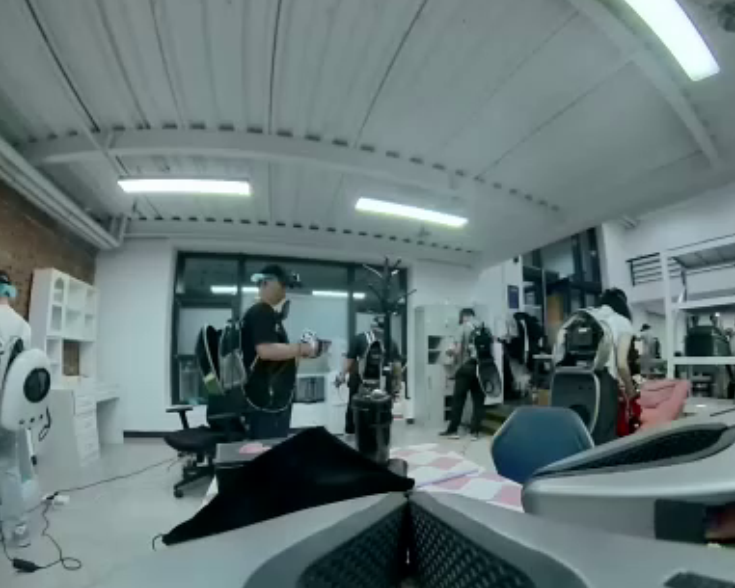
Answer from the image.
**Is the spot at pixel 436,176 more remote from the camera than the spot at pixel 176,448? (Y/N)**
Y

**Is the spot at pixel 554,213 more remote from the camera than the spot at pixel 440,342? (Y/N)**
N

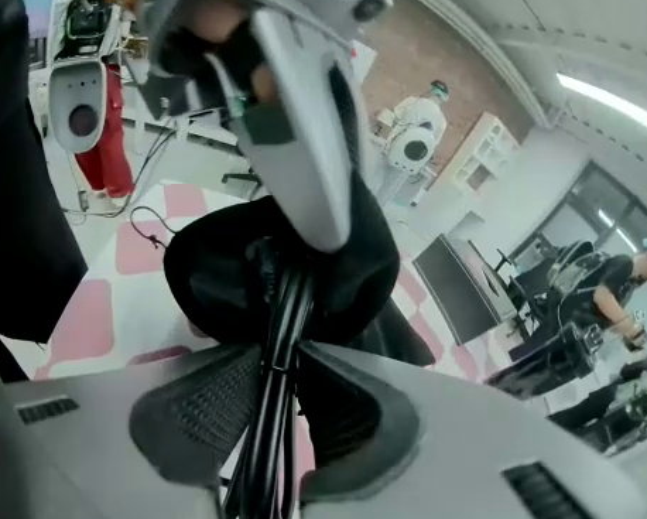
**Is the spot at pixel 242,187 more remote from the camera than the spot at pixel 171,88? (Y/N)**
Y

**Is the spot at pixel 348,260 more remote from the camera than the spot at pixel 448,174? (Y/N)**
N

